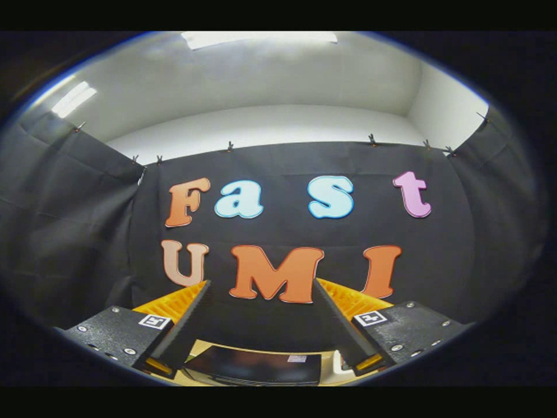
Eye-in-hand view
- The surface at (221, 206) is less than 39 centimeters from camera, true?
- no
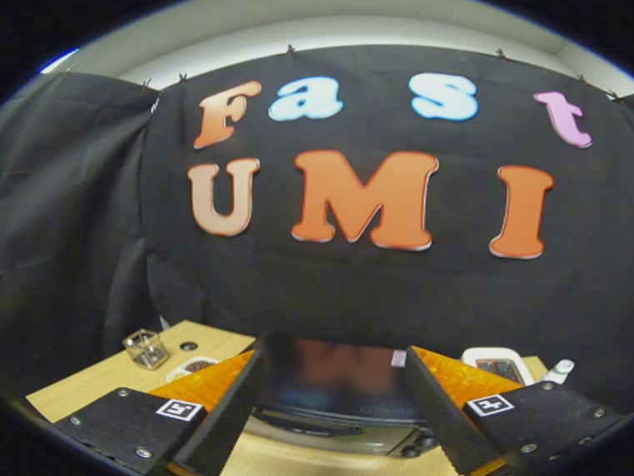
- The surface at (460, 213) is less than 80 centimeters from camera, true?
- yes
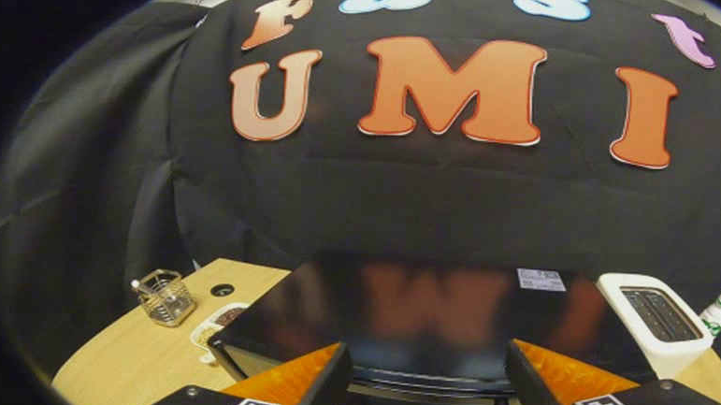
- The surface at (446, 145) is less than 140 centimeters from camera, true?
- yes
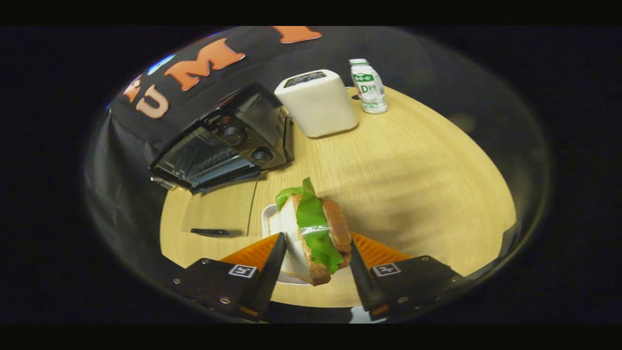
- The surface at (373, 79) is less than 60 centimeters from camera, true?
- yes
